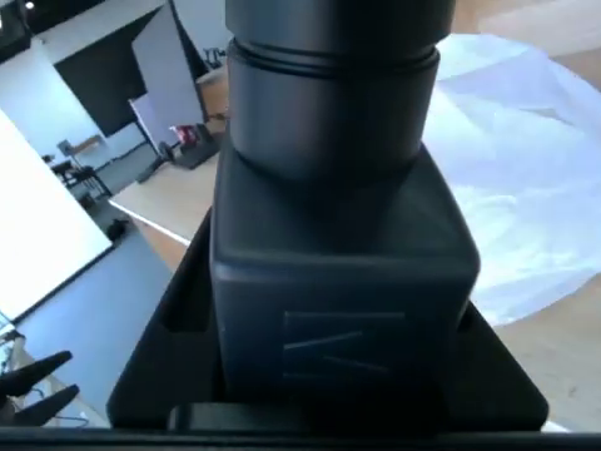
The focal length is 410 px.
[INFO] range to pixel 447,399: 70 millimeters
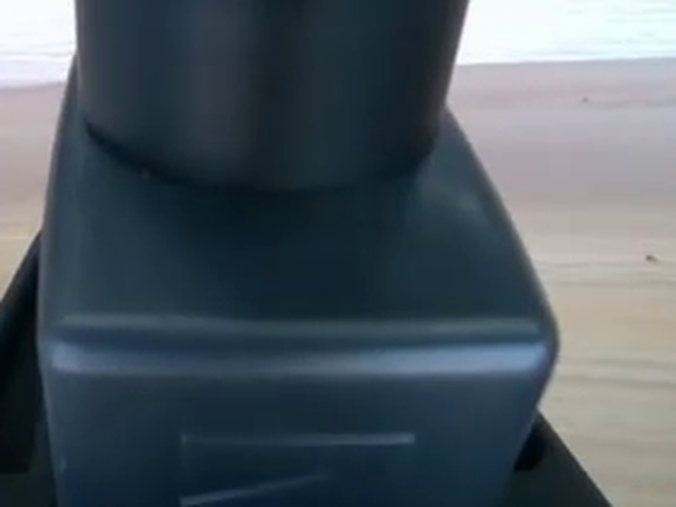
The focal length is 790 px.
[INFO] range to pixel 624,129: 381 millimeters
